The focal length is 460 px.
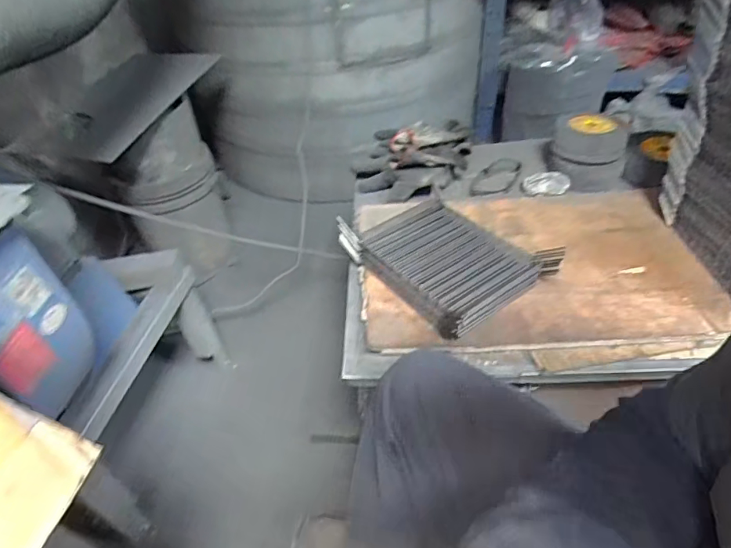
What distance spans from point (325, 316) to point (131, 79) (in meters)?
0.97

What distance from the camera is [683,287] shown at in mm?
736

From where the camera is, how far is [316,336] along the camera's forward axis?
1.38 m

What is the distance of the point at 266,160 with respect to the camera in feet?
5.67

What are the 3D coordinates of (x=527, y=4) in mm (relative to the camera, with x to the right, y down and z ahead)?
(666, -1111, 1908)

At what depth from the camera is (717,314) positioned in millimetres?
686

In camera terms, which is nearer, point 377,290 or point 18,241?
point 18,241

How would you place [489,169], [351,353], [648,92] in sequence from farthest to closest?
[648,92], [489,169], [351,353]

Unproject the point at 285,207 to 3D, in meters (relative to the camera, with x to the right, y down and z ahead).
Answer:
(-0.315, -0.262, 1.825)

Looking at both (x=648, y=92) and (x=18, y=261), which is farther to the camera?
(x=648, y=92)

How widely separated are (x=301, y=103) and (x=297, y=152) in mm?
208

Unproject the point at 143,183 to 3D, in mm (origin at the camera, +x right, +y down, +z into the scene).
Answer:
(-621, -252, 1291)

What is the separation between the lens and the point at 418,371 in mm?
547

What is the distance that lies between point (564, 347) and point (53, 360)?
2.258 ft

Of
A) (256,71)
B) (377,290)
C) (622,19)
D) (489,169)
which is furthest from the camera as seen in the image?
(622,19)

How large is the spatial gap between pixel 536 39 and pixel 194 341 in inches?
67.04

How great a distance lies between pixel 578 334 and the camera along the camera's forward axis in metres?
0.68

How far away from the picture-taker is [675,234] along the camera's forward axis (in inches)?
32.84

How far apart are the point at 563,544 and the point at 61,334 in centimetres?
62.1

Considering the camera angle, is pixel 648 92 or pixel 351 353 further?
pixel 648 92

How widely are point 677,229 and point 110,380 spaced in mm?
1101

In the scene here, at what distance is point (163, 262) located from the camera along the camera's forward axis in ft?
3.29

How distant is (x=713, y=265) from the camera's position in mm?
755
